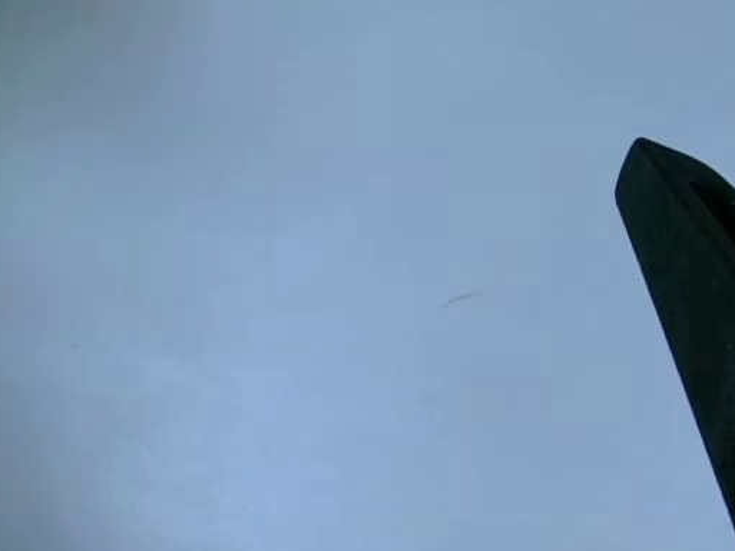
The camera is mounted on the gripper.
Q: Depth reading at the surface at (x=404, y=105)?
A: 35.9 cm
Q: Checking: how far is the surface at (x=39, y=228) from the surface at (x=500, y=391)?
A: 18.9 cm
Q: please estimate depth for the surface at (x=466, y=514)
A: 38.5 cm
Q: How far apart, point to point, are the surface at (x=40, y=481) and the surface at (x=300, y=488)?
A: 9.8 cm
